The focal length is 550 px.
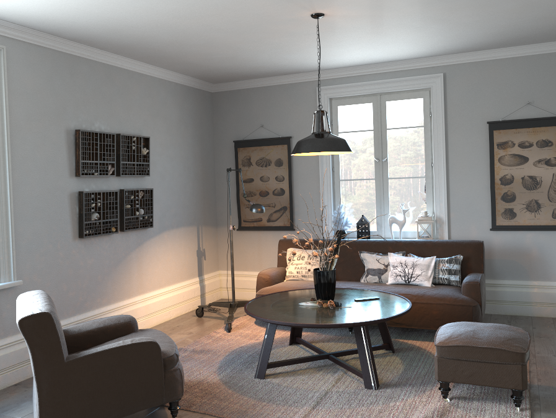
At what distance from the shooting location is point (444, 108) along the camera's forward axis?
5.88m

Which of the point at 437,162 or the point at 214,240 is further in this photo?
the point at 214,240

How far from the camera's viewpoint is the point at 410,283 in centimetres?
522

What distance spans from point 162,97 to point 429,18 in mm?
2994

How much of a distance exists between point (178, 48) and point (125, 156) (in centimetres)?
116

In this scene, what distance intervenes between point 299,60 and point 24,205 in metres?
3.08

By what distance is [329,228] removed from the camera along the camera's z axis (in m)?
6.49

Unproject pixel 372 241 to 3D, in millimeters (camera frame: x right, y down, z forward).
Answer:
(985, 334, 5726)

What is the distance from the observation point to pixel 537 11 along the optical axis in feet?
14.3

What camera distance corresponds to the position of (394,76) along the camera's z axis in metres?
6.10

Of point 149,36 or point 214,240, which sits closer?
point 149,36

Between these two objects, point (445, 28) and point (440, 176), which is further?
point (440, 176)

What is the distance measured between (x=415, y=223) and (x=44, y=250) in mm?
3823

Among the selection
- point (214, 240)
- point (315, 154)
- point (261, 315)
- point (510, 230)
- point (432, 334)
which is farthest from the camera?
point (214, 240)

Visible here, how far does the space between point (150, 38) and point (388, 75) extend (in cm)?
274

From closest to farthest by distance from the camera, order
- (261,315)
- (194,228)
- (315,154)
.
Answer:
(261,315) → (315,154) → (194,228)

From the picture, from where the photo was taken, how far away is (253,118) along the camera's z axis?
6823 millimetres

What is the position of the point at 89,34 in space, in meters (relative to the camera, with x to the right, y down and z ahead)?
(-1.57, -1.45, 4.53)

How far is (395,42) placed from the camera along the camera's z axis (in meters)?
5.19

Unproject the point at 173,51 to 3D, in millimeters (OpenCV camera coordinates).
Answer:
(-997, -1499, 5193)

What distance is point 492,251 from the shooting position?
5.80 meters

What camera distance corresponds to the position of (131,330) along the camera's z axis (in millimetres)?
3834

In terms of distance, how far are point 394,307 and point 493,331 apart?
78 cm
